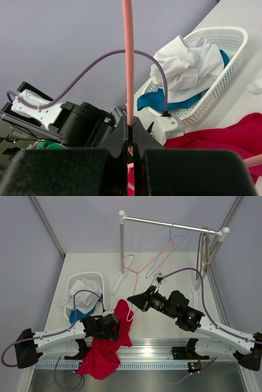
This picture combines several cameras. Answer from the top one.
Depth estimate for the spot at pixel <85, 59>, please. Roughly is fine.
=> 67 centimetres
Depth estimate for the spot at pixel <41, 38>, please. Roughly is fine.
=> 57 centimetres
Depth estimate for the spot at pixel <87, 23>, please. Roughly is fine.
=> 61 centimetres
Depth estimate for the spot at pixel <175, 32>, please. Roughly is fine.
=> 77 centimetres
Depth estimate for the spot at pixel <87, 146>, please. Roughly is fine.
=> 28 centimetres
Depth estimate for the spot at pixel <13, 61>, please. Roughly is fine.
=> 57 centimetres
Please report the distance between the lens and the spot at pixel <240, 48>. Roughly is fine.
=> 42 centimetres
